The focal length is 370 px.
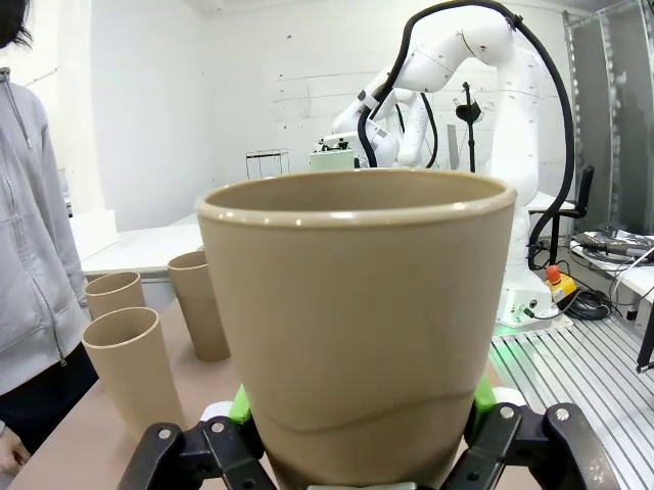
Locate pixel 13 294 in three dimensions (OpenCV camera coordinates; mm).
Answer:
(-522, 70, 453)

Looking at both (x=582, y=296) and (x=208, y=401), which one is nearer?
(x=208, y=401)

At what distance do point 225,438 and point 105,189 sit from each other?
2.091 metres

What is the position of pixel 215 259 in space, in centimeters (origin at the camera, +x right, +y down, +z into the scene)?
(-2.3, 0.1, 7.2)

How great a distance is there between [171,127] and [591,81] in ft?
13.565

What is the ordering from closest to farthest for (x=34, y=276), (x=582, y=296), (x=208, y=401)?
(x=208, y=401)
(x=34, y=276)
(x=582, y=296)

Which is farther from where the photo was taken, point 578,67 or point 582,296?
point 578,67

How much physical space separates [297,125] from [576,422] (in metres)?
3.590

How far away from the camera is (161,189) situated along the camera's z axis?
7.920 feet

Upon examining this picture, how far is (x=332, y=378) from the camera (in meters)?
0.069

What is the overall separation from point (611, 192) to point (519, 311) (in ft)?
10.921

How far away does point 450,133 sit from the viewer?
105.43 inches

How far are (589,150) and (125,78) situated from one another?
434.4cm

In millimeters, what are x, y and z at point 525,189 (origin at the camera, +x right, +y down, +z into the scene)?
(400, -128, 672)

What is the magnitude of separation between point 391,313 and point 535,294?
907 mm

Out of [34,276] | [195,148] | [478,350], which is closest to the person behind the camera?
[478,350]

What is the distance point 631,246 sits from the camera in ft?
2.889

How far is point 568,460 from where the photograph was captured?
66mm

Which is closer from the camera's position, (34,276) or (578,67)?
(34,276)

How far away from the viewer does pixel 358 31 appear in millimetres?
3146

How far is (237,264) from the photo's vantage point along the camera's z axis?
67 mm

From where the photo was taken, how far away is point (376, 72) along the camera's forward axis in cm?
326.8

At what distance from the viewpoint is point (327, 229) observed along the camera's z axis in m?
0.057
